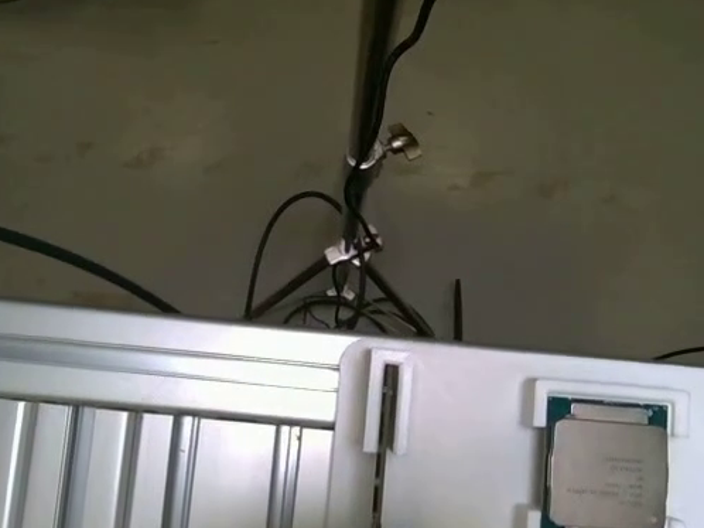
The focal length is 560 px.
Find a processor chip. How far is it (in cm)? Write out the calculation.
Location: (607, 448)
Opposite edges: (546, 470), (668, 477)
Size in pixels = sqrt((668 - 546)**2 + (477 - 470)**2) = 122 px
Actual size ~ 4.4 cm
Distance = focal length * actual size / size in pixels = 560 * 4.4 / 122 = 20.2 cm
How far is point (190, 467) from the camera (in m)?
0.213
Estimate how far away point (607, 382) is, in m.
0.209
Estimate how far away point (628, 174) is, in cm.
114.9
